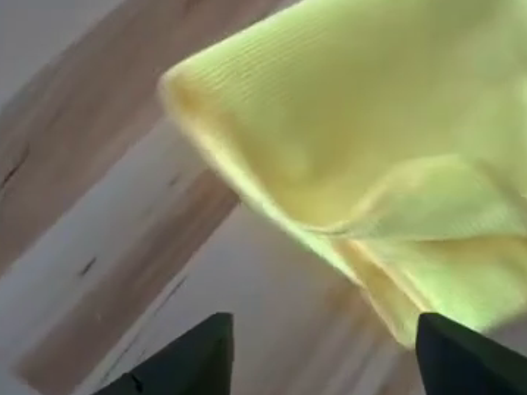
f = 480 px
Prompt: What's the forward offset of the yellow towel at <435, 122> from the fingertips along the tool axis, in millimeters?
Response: 110mm forward.

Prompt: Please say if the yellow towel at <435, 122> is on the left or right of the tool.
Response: For the yellow towel at <435, 122>, it's right.

